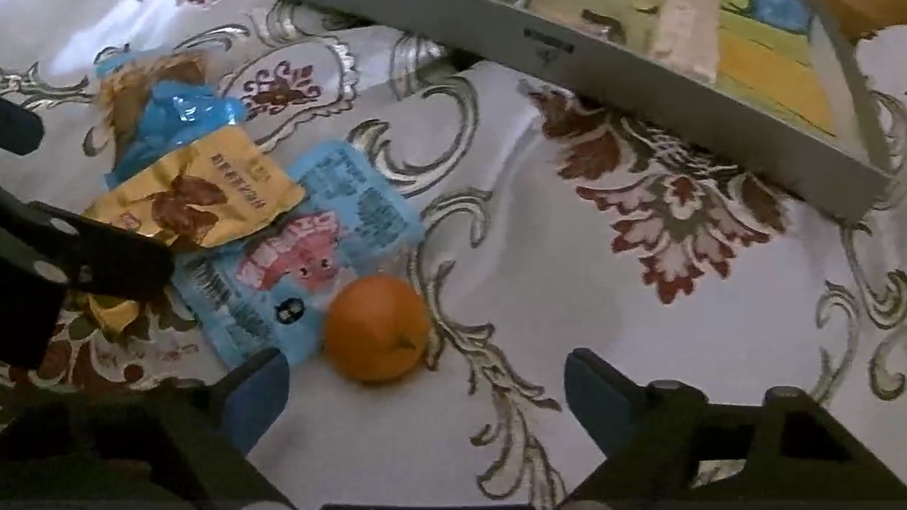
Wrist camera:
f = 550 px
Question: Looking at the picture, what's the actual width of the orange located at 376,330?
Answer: 3.8 cm

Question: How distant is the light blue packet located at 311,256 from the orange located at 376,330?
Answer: 3.9 cm

